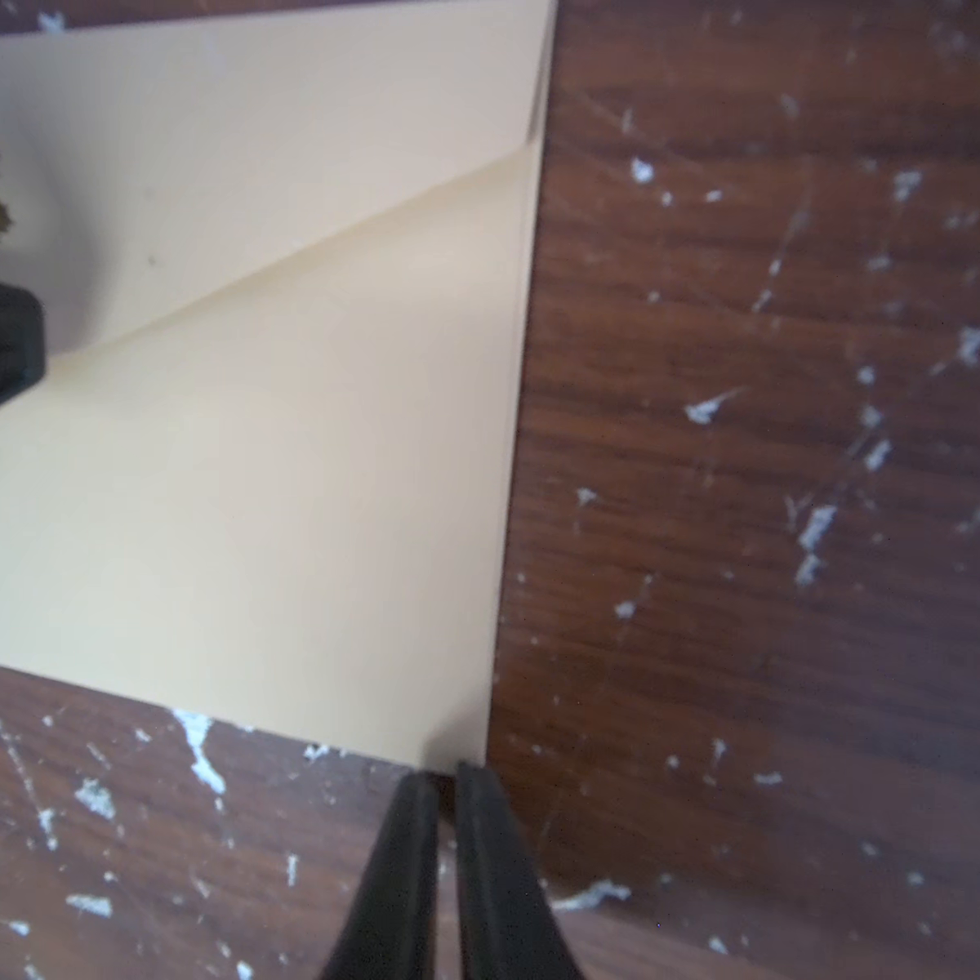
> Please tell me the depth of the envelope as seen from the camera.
9.9 centimeters
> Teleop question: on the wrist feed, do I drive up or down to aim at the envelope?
up
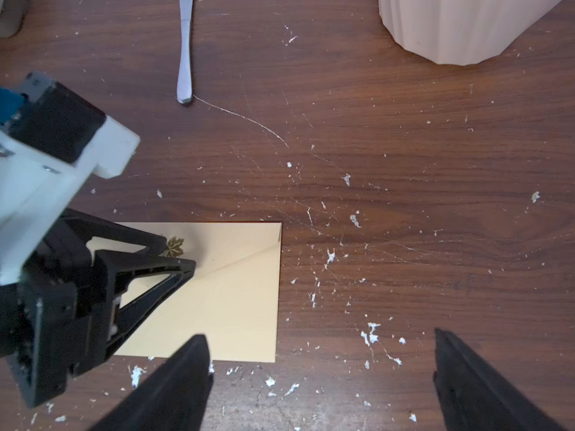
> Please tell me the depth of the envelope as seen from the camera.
24.2 centimeters
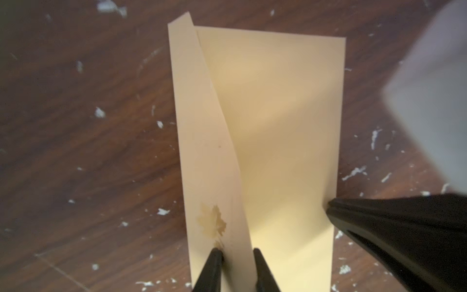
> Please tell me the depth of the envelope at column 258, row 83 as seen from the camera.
10.0 centimeters
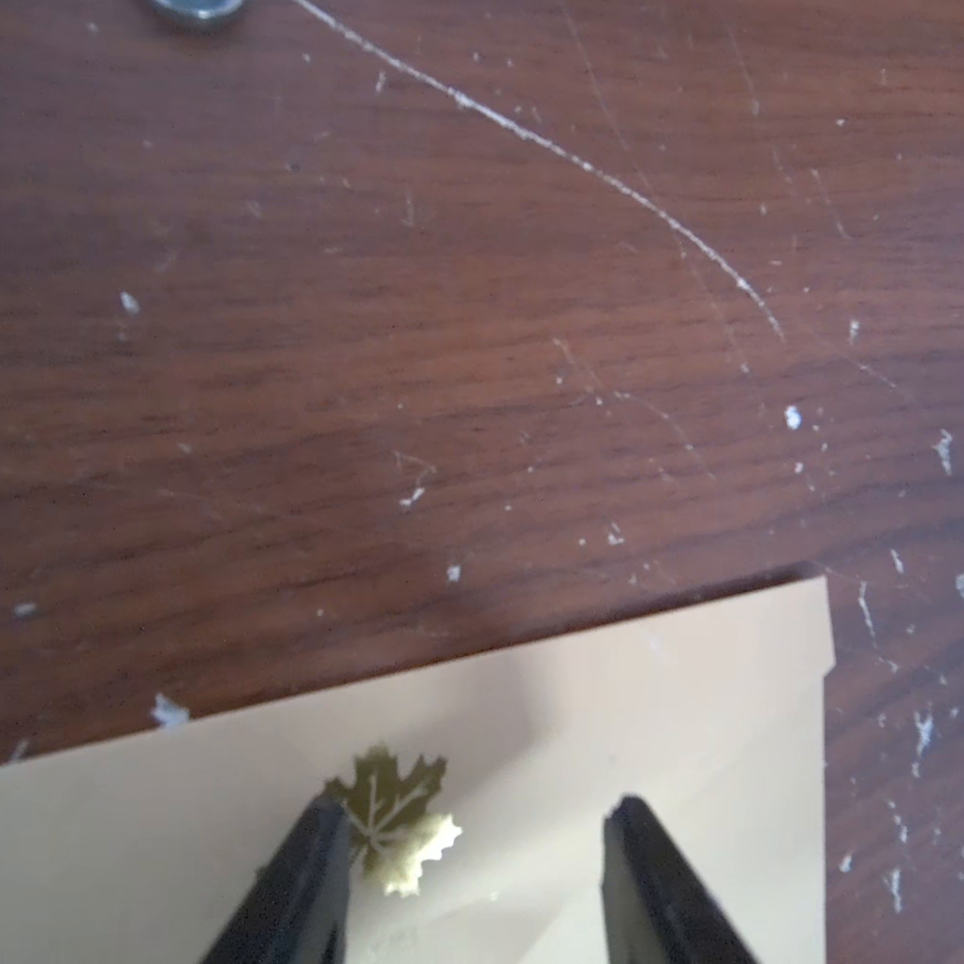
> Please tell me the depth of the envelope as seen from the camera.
8.7 centimeters
